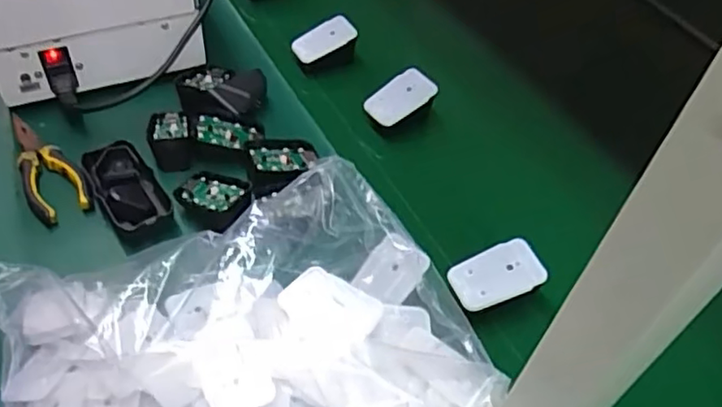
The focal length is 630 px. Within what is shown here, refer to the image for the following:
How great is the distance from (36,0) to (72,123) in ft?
0.416

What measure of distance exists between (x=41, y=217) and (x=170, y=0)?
0.798ft

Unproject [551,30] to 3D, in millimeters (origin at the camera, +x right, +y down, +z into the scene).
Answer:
(439, -404, 1576)

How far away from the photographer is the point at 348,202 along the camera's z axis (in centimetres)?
49.6

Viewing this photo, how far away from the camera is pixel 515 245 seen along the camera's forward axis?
0.515 metres

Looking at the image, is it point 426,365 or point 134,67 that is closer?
point 426,365

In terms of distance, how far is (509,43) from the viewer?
1.581 m

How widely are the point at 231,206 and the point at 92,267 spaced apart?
123 mm

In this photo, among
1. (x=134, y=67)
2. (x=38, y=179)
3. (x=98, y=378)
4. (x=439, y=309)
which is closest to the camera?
(x=98, y=378)

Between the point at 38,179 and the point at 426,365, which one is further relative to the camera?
the point at 38,179

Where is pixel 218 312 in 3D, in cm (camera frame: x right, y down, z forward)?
(-9.5, 7.2, 40.5)

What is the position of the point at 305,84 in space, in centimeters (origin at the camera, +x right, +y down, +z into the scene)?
(-6.7, -13.5, 73.3)

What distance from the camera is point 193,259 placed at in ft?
1.551

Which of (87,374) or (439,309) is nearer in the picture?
(87,374)

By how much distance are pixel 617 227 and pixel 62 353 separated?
364 millimetres

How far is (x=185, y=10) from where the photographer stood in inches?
24.57

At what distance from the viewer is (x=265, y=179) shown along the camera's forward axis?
55.2 centimetres

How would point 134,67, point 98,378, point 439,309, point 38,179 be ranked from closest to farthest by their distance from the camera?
point 98,378
point 439,309
point 38,179
point 134,67

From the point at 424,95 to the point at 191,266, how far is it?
298 mm

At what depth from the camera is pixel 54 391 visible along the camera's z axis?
40.3cm

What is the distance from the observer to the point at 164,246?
48.0 cm

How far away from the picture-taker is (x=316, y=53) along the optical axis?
0.696m

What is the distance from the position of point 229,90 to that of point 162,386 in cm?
31.3
